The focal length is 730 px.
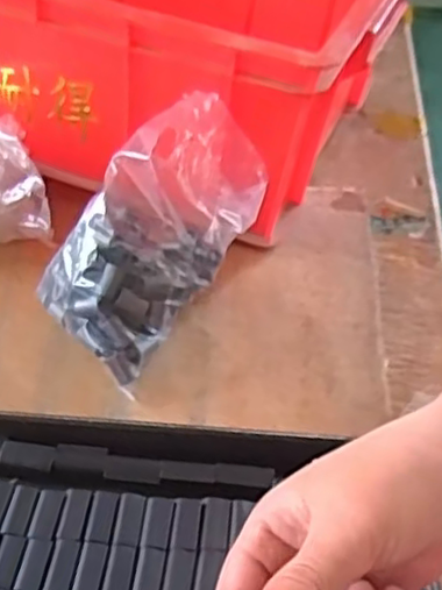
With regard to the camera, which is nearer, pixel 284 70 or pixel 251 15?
pixel 284 70

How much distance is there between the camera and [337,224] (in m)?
0.598

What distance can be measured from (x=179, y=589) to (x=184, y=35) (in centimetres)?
33.2

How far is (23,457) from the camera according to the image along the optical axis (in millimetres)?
400

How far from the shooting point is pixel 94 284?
1.480 feet

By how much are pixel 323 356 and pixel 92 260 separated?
16.1 centimetres

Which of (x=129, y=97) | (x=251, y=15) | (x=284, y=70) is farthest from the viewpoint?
(x=251, y=15)

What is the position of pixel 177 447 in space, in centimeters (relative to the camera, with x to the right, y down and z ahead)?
(-2.4, 8.6, 40.8)

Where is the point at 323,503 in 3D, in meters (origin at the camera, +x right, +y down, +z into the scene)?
(0.038, 0.076, 0.267)

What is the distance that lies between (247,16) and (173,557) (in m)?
0.566

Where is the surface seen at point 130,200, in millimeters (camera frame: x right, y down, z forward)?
(-57, -55, 465)

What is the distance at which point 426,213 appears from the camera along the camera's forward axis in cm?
63.3

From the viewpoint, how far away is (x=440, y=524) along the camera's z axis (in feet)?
0.895

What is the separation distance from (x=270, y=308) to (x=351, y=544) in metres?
0.280

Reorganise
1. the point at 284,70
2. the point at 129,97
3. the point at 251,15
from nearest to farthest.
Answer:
1. the point at 284,70
2. the point at 129,97
3. the point at 251,15

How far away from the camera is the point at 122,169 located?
0.466 meters

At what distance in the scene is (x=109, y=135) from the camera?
0.558 meters

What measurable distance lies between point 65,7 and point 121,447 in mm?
287

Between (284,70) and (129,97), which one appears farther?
(129,97)

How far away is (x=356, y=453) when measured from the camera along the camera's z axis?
28.4cm

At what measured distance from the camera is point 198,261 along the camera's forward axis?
488 millimetres

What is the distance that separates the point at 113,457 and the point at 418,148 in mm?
434
